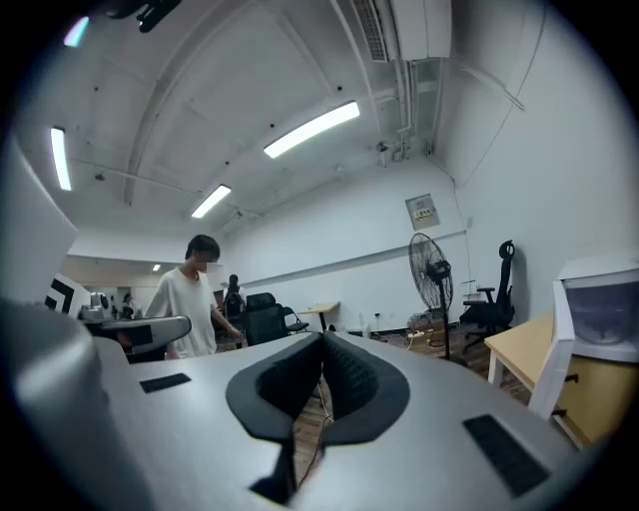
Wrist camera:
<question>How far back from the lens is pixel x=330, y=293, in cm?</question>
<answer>It's 307.1cm away.</answer>
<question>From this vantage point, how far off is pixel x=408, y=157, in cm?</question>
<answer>Roughly 237.7cm from the viewpoint.</answer>
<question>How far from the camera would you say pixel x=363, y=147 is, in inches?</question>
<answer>I'd estimate 90.8in.</answer>
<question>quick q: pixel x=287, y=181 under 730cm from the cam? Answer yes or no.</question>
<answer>yes</answer>
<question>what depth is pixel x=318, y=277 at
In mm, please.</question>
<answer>It's 3202mm away.</answer>
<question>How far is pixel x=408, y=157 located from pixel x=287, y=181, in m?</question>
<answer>They're about 2.523m apart.</answer>
